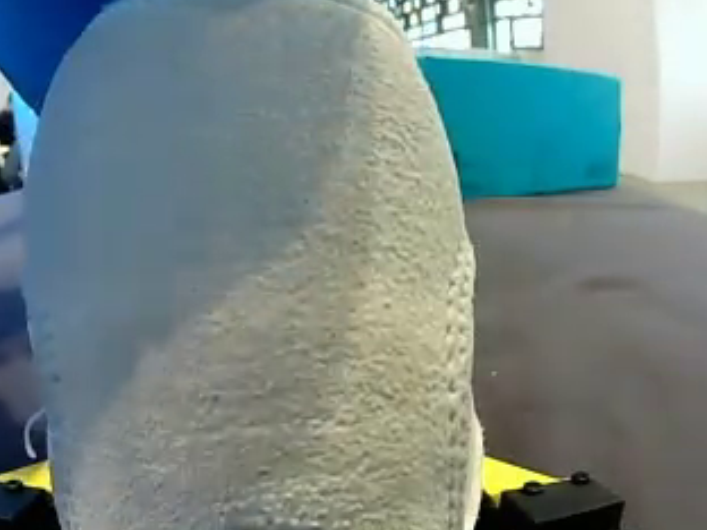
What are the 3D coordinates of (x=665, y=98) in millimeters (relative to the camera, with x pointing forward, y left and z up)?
(3886, -3235, 1669)

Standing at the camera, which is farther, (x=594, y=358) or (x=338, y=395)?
(x=594, y=358)

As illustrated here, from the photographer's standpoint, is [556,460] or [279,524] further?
[556,460]

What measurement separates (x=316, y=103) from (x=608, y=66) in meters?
5.56

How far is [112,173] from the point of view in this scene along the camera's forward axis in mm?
57

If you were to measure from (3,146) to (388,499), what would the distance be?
193.34 inches

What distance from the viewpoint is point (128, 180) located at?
5.7 cm

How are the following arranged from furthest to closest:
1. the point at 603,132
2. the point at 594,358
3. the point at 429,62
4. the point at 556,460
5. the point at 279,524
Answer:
the point at 603,132, the point at 429,62, the point at 594,358, the point at 556,460, the point at 279,524

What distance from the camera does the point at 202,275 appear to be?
0.186ft

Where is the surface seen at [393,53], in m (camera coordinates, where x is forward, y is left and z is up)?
(0.067, -0.007, 0.032)

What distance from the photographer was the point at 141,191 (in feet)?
0.19

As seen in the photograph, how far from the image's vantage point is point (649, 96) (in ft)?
13.08

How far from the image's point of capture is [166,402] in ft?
0.18

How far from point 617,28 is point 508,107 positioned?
5088 mm

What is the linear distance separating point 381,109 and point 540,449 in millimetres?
129

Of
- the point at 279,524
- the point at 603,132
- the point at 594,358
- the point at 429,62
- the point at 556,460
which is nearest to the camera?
the point at 279,524

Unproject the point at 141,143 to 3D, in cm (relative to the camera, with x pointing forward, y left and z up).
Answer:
(5.7, 2.8, 1.6)

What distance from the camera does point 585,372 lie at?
18.4cm

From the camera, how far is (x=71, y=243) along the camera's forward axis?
0.189 ft

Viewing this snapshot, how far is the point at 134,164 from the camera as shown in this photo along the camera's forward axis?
0.187 feet

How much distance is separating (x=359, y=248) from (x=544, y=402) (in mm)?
140

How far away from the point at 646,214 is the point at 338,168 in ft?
1.57
